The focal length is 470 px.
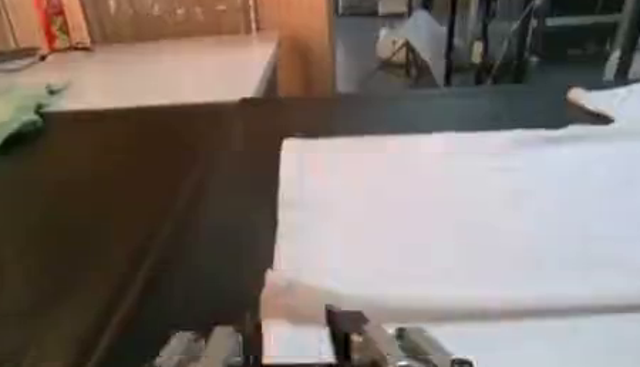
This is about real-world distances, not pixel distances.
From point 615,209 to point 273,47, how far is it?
791 millimetres

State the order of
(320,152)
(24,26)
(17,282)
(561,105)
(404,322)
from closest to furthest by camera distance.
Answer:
1. (404,322)
2. (17,282)
3. (320,152)
4. (561,105)
5. (24,26)

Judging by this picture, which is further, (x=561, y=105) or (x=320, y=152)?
(x=561, y=105)

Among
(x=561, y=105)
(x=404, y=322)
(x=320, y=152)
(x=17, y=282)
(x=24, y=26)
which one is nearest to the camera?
(x=404, y=322)

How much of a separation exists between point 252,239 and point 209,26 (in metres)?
1.202

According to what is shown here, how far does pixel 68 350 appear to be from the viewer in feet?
0.904

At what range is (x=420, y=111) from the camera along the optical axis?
625 millimetres

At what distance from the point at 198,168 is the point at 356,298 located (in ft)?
0.889

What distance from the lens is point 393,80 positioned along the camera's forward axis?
3753 millimetres

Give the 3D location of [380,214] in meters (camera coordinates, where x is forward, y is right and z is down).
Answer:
(0.402, 0.049, 0.026)

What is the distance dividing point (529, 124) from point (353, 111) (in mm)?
208

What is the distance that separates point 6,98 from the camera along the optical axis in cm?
77.6

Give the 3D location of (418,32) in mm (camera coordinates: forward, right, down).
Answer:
(3534, 696, -1084)

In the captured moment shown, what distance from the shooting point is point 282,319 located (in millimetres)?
291

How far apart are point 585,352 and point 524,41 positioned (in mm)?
2349

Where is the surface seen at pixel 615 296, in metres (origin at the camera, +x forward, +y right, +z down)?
(0.304, 0.180, 0.070)

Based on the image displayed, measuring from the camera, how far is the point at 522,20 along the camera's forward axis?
227.9 cm

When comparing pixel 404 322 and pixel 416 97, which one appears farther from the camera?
pixel 416 97

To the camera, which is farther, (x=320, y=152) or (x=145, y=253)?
(x=320, y=152)

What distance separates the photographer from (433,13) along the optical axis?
13.693 feet

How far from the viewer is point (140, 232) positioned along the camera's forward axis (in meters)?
0.397

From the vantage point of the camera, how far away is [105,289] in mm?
328

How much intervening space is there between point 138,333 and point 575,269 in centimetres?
29.2
